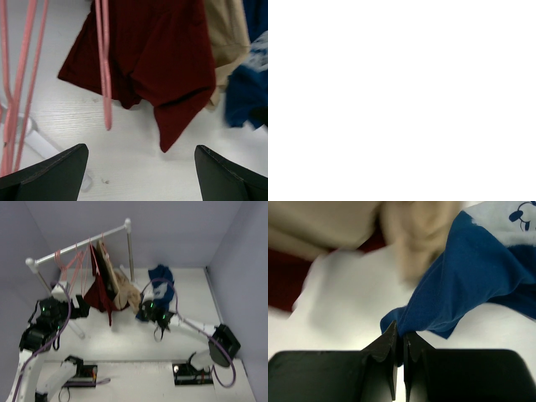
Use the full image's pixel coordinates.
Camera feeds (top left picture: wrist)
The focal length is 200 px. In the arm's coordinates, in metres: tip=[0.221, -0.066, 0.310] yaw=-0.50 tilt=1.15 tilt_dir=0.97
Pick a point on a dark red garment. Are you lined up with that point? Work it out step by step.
Dark red garment: pixel (154, 61)
Where the gripper would land, going straight down: (116, 168)
Error right in the picture ≈ 0.038 m
Error up in the picture ≈ 0.145 m
Picture right, in the arm's axes = (cos(yaw), sin(yaw)) = (cos(-0.50), sin(-0.50)) = (0.878, -0.479)
Picture up, in the arm's axes = (-sin(yaw), cos(yaw)) = (0.479, 0.878)
Move = error right × picture right + error up × picture up = 0.038 × (0.878, -0.479) + 0.145 × (0.479, 0.878) = (0.103, 0.109) m
New position = tip + move = (0.221, -0.066) + (0.103, 0.109) = (0.324, 0.043) m
Distance to move = √(0.103² + 0.109²) = 0.150 m
Lined up (within 0.02 m)? 0.150 ≥ 0.02, so no
